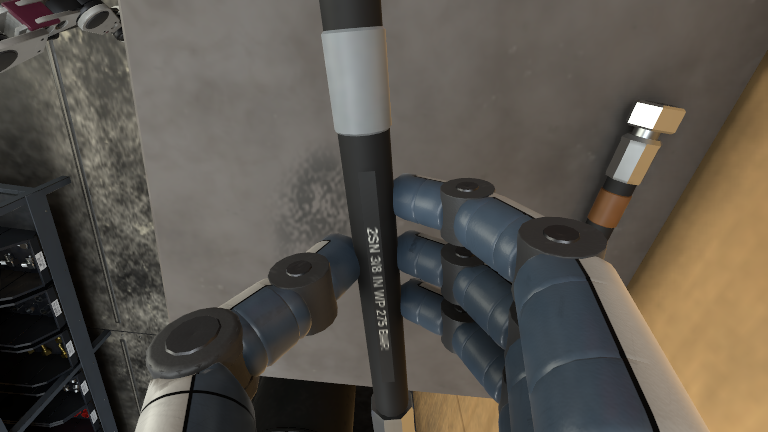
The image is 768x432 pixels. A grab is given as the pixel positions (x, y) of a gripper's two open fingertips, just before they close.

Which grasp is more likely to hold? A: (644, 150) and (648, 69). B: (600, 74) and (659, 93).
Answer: A

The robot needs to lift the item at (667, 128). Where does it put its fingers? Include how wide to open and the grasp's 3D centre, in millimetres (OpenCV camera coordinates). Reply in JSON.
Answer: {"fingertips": [[630, 140], [652, 83]], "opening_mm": 40, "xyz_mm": [186, -74, 253]}

